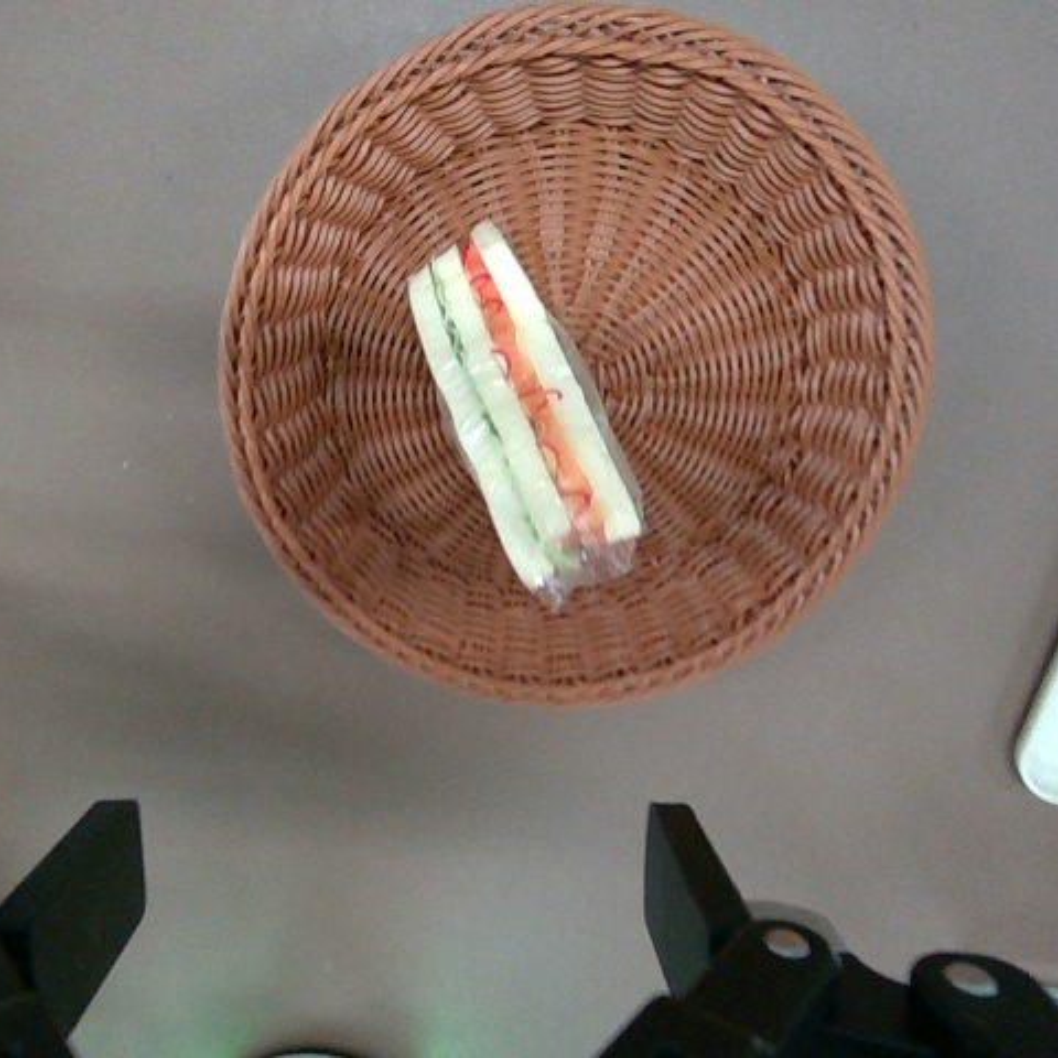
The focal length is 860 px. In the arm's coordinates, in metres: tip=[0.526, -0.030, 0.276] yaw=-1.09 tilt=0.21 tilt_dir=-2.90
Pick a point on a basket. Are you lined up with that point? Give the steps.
Basket: pixel (691, 203)
Going straight down, the gripper lands at: (462, 454)
Error right in the picture ≈ 0.097 m
Error up in the picture ≈ 0.111 m
Picture right, in the arm's axes = (cos(yaw), sin(yaw)) = (cos(-1.09), sin(-1.09)) = (0.462, -0.887)
Picture up, in the arm's axes = (-sin(yaw), cos(yaw)) = (0.887, 0.462)
Move = error right × picture right + error up × picture up = 0.097 × (0.462, -0.887) + 0.111 × (0.887, 0.462) = (0.143, -0.035) m
New position = tip + move = (0.526, -0.030) + (0.143, -0.035) = (0.669, -0.065) m
Distance to move = √(0.143² + (-0.035)²) = 0.147 m
Lined up (within 0.02 m)? 0.147 ≥ 0.02, so no
